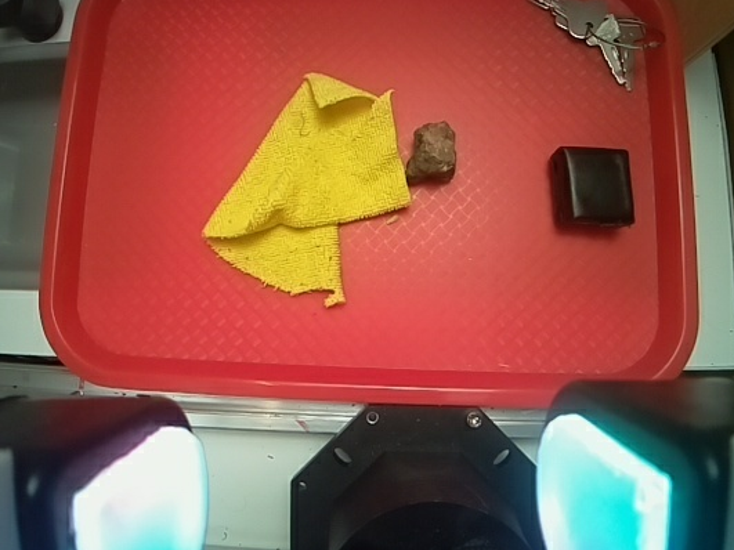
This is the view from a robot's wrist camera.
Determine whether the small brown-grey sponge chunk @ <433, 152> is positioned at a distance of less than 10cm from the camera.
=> No.
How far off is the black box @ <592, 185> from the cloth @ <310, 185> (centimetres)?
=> Roughly 17.6cm in a straight line.
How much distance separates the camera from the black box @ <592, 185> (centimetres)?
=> Close to 27.9cm.
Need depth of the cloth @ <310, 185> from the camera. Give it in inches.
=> The depth is 11.4in.
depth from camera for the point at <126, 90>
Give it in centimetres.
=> Approximately 30.6cm.
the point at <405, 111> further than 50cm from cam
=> No.
